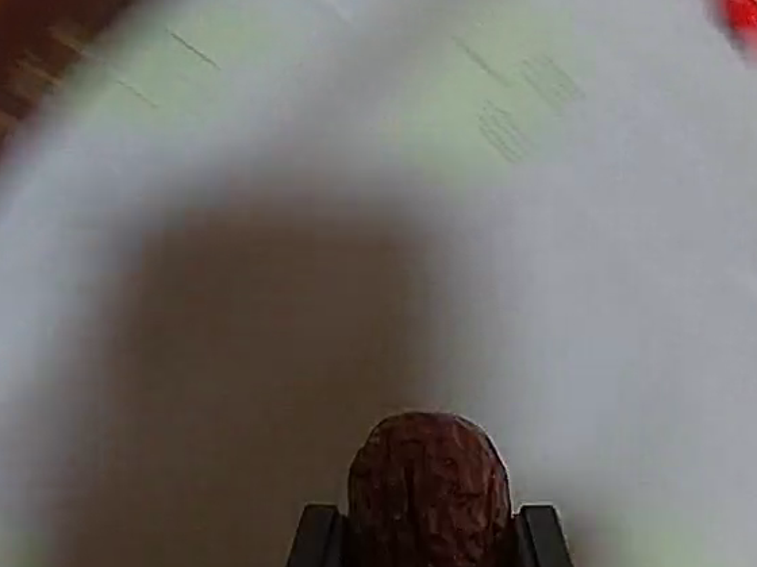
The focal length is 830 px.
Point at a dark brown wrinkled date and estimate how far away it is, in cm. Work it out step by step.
Pixel: (426, 477)
Opposite edges: (350, 529), (511, 529)
Apparent size = 511 − 350 = 161 px
Real size ≈ 2.1 cm
Distance from the camera = focal length × real size ÷ apparent size = 830 × 2.1 ÷ 161 = 10.8 cm
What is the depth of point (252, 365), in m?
0.18
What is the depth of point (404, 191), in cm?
20.2
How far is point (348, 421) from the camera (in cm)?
17.9
